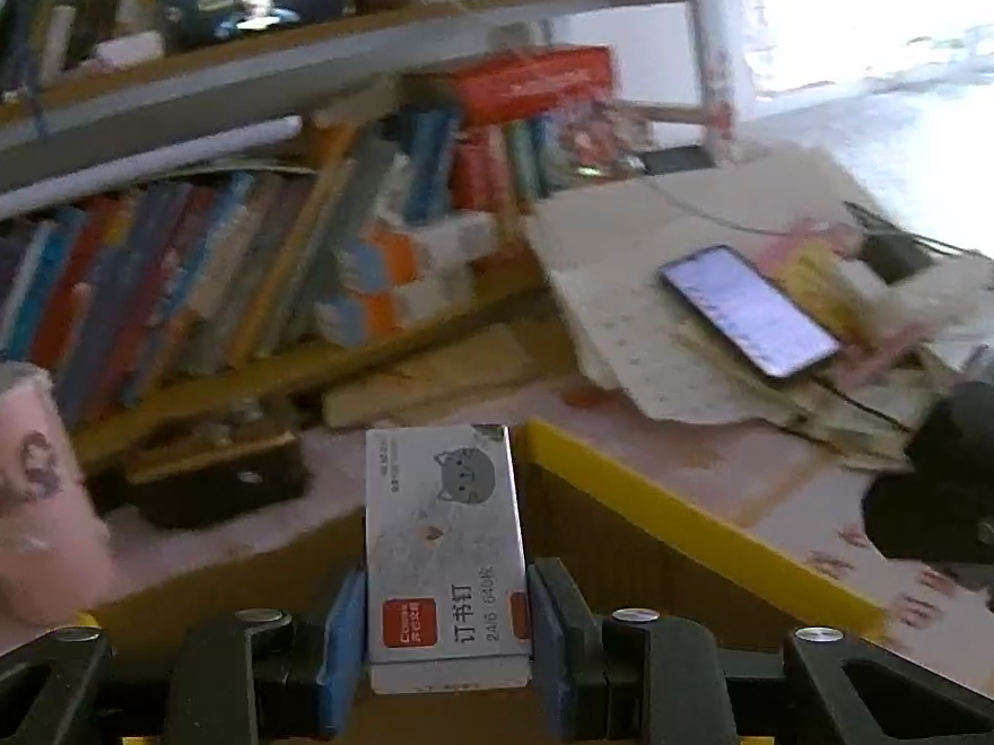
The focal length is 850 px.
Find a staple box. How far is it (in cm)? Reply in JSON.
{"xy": [447, 557], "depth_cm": 15.0}
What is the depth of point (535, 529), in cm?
43.0
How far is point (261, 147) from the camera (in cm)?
73.9
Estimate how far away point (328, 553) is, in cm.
37.1
